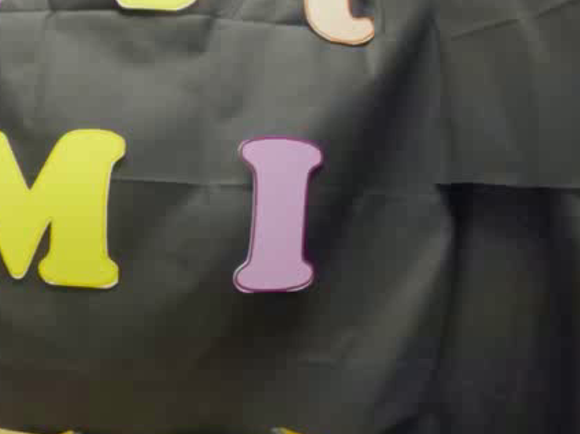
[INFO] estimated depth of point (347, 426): 86.4 cm
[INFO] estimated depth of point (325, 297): 84.8 cm
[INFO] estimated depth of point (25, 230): 66.3 cm
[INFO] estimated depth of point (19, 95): 66.9 cm
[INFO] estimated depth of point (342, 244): 87.0 cm
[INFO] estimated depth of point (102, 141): 70.6 cm
